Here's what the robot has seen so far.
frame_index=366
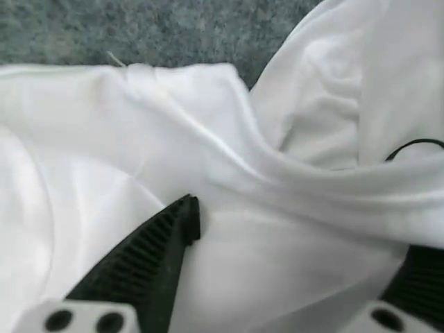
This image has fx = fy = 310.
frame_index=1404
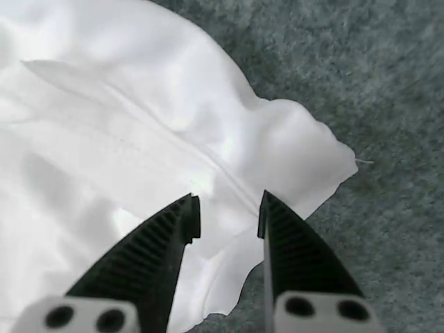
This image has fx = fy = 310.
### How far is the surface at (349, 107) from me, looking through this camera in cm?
13.0

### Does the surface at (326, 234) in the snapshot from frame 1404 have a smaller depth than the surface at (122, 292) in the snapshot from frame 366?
no

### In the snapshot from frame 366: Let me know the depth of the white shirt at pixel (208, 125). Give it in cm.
14.3

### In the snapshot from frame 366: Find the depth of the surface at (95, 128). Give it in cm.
14.7

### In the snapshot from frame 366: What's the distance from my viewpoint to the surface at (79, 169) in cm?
15.0

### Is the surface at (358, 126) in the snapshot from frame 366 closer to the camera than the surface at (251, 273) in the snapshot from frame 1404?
yes

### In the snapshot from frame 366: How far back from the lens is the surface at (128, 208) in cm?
14.9

